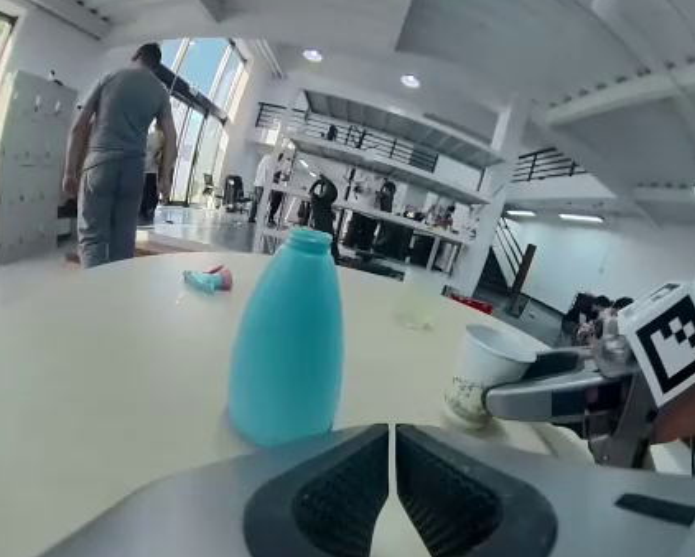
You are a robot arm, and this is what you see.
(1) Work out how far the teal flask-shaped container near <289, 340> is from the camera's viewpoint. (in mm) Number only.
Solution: 137
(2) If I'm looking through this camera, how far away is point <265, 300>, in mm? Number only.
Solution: 141
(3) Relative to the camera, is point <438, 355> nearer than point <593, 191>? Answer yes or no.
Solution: Yes
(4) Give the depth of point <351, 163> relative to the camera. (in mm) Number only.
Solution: 2383
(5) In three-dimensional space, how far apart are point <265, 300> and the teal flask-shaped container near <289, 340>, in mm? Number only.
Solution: 26
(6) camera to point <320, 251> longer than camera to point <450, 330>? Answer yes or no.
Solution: No
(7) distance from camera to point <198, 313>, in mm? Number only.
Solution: 303
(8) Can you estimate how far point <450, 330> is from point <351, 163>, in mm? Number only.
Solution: 2292
